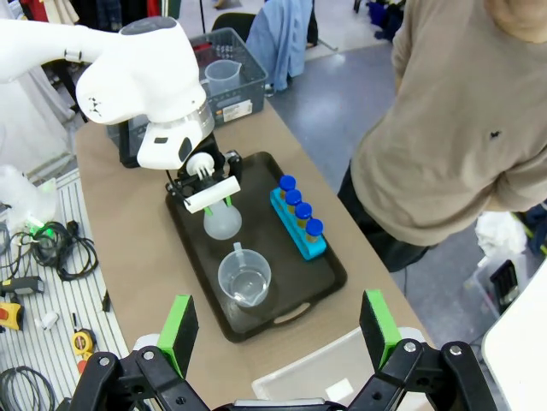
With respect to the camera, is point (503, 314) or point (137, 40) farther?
point (503, 314)

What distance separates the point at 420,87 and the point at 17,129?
2087mm

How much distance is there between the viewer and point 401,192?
65.4 centimetres

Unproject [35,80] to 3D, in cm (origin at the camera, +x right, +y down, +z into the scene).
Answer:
(-158.8, -86.4, 149.7)

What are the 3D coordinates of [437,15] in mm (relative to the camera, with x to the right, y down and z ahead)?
(267, -319, 388)

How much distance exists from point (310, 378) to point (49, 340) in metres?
0.754

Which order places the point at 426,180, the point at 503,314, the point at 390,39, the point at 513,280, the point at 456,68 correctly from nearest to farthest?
the point at 456,68, the point at 426,180, the point at 503,314, the point at 513,280, the point at 390,39

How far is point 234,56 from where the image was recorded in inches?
36.65

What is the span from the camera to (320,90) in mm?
2196

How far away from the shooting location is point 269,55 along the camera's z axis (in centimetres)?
178.7

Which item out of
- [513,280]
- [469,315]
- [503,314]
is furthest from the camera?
[469,315]

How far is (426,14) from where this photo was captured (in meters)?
0.414

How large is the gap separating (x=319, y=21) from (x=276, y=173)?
2641 mm

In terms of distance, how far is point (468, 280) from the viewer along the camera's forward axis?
4.831 ft

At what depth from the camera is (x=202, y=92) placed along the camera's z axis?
0.398m

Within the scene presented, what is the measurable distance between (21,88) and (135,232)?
1.446m

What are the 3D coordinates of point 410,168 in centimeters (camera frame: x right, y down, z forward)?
(28.1, -8.8, 59.4)

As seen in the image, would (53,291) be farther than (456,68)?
Yes

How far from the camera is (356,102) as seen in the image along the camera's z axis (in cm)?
215.9

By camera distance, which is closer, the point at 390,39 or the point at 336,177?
the point at 336,177

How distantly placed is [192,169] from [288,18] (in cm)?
157.9

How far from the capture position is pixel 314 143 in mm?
1970

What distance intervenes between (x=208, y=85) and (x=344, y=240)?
0.543 metres
